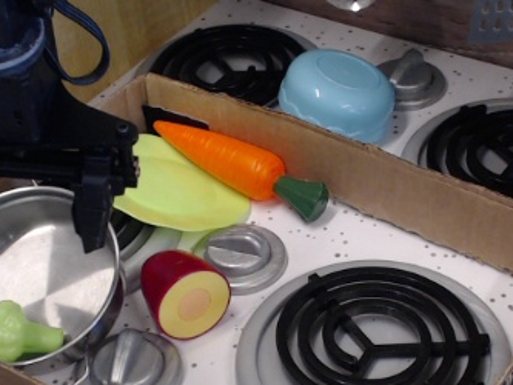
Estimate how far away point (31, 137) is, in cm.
36.8
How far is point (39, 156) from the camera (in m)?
0.39
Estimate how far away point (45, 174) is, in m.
0.39
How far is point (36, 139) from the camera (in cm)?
37.0
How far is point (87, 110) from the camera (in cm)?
38.6
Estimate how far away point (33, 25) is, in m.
0.34
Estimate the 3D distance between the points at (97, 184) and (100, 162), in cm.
0.9
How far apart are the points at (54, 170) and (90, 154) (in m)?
0.02
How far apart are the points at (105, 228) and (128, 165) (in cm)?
3.4
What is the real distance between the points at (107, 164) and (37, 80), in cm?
4.4
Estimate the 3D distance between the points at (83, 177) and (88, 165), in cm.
0.6
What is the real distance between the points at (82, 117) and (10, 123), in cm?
3.2
